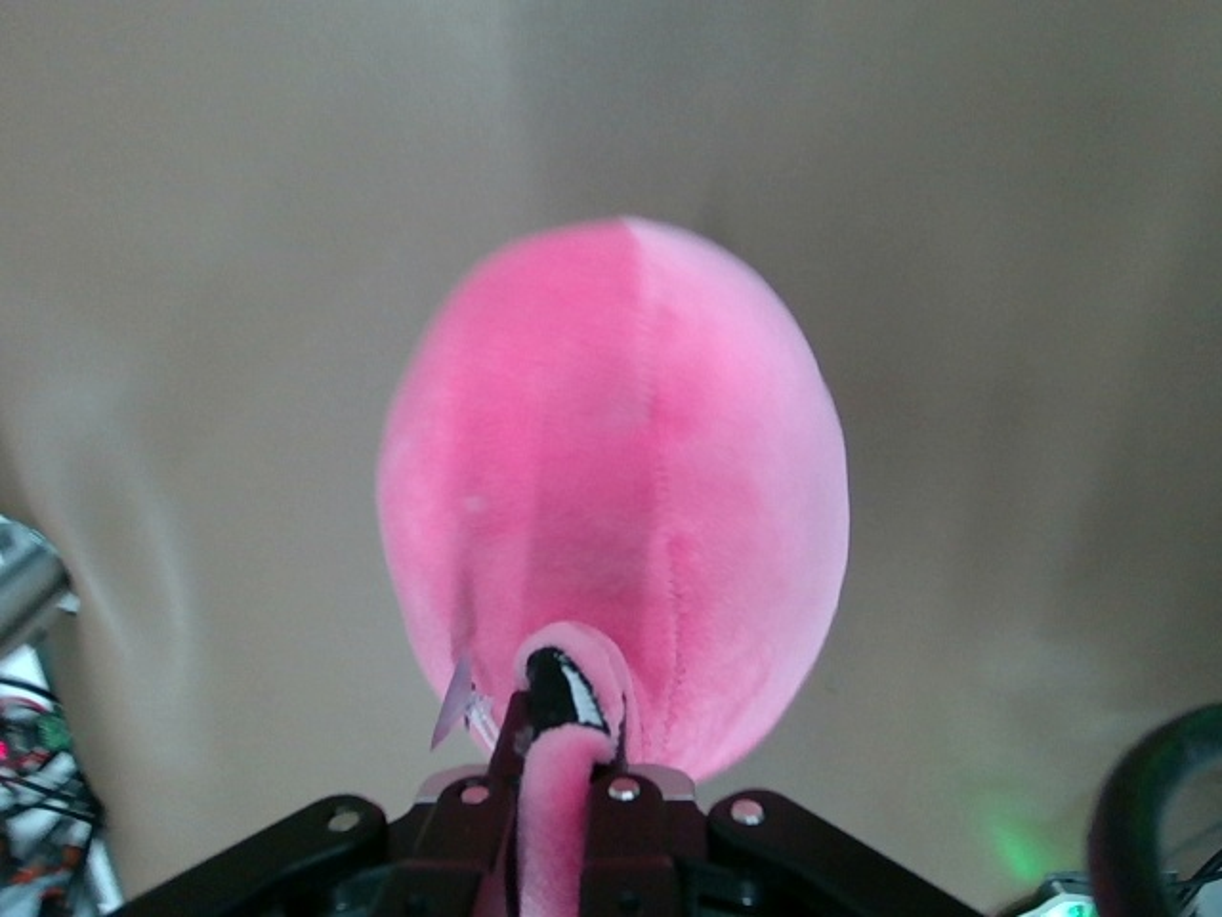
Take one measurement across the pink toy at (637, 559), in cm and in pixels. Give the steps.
True span ≈ 15.8 cm
Opposite edges: (508, 247), (723, 766)
Span in the image = √((723 − 508)² + (766 − 247)²) = 562 px
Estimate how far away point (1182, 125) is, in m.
0.49
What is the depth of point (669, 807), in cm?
12.1
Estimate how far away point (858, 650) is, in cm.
66.4
